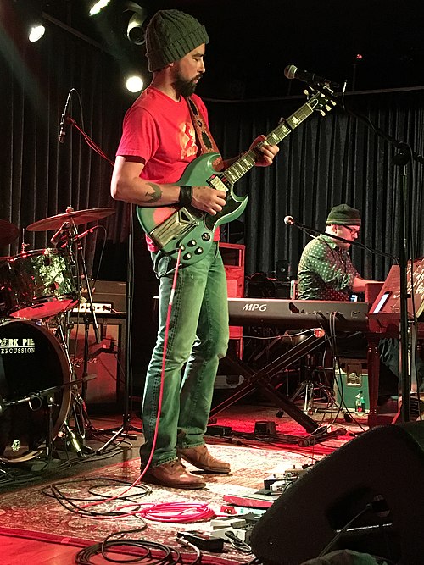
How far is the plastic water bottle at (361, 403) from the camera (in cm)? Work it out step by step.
Edge pixels: (360, 390), (360, 413)
Physical size across the line of sight ~ 18.2 cm
Size in the image = 413 - 390 = 23 px
Focal length ~ 730 px
Distance from the camera = focal length * physical size / size in the image = 730 * 18.2 / 23 = 577.7 cm
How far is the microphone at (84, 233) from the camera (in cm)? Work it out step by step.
Edge pixels: (73, 240), (99, 226)
Physical size across the line of sight ~ 15.4 cm
Size in the image = sqrt((99 - 73)**2 + (240 - 226)**2) = 30 px
Distance from the camera = focal length * physical size / size in the image = 730 * 15.4 / 30 = 374.7 cm
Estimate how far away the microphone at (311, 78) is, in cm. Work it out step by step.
Edge pixels: (285, 67), (337, 88)
Physical size across the line of sight ~ 23.3 cm
Size in the image = sqrt((337 - 285)**2 + (88 - 67)**2) = 56 px
Distance from the camera = focal length * physical size / size in the image = 730 * 23.3 / 56 = 303.7 cm
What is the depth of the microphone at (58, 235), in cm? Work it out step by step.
Edge pixels: (67, 222), (51, 244)
Physical size across the line of sight ~ 14.4 cm
Size in the image = sqrt((67 - 51)**2 + (244 - 222)**2) = 27 px
Distance from the camera = focal length * physical size / size in the image = 730 * 14.4 / 27 = 389.3 cm
